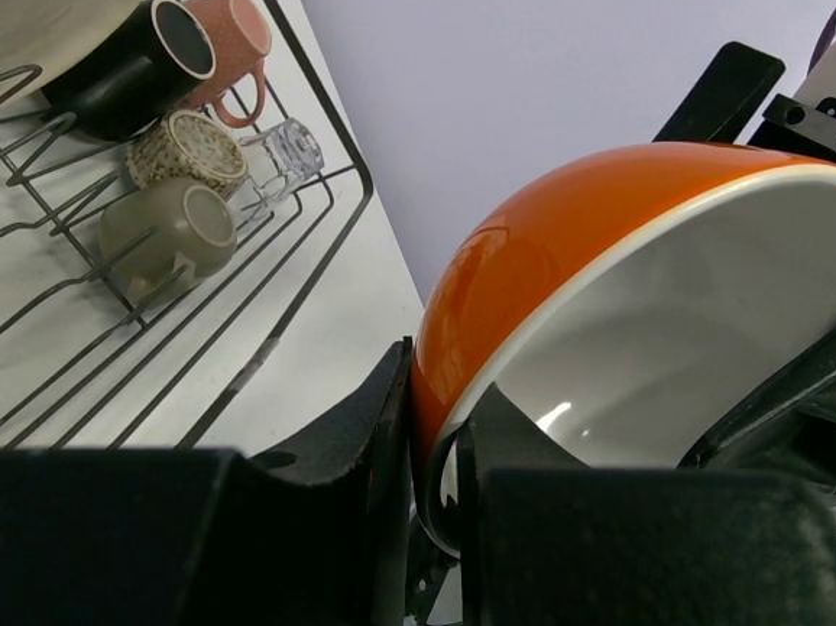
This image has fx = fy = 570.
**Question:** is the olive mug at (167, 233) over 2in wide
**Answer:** Yep.

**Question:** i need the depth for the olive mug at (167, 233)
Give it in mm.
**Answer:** About 316mm.

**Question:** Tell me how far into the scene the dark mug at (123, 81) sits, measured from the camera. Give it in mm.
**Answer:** About 316mm.

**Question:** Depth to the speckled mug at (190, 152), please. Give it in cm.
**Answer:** About 36.4cm.

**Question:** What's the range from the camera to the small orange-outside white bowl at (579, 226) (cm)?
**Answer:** About 9.2cm.

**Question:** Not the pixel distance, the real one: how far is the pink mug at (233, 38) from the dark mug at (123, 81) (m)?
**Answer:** About 0.091m.

